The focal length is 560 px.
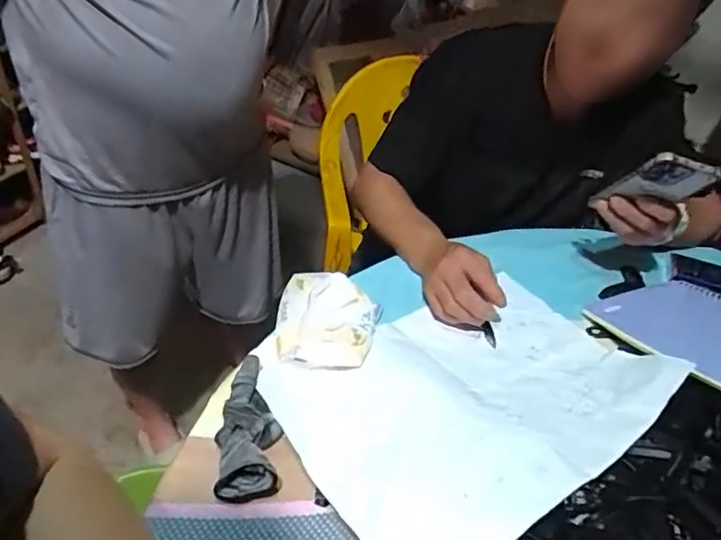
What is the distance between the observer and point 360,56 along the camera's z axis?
90.44 inches

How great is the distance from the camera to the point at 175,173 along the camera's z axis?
0.85 m

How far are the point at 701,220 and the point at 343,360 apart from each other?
711mm

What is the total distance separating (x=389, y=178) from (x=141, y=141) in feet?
1.25

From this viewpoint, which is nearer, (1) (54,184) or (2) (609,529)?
(2) (609,529)

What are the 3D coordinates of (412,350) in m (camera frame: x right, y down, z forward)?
(0.063, 0.099, 0.680)

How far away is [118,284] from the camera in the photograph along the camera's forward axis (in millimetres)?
932

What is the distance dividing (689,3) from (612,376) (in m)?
0.50

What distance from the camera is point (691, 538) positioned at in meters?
0.48

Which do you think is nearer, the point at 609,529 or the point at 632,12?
the point at 609,529

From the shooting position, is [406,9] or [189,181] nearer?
[189,181]

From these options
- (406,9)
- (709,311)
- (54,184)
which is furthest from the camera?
(406,9)

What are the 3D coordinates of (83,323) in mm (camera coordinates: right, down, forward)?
(-504, 98, 1014)

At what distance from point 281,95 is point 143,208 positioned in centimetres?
204.0

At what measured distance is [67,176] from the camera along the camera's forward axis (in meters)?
0.84

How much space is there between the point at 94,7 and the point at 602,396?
76.4cm

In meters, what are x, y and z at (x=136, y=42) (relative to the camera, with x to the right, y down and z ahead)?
(-0.284, -0.289, 0.707)

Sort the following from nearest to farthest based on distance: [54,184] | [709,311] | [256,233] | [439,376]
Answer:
[439,376] < [709,311] < [54,184] < [256,233]

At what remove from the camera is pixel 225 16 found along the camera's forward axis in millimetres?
781

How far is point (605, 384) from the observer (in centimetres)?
64.0

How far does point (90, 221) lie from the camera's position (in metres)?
0.88

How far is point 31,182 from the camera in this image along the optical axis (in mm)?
2123

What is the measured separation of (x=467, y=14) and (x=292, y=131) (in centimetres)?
96.6
